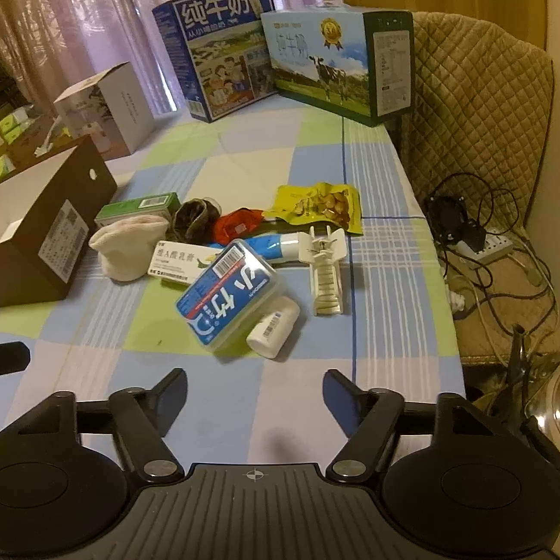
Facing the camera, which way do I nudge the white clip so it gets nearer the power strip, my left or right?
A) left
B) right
A) left
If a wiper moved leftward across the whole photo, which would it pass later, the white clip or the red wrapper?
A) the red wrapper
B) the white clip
A) the red wrapper
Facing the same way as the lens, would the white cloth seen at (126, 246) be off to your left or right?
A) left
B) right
A) left
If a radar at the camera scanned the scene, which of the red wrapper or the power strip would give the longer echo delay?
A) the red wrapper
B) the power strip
B) the power strip
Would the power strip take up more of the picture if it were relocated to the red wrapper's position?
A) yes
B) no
A) yes
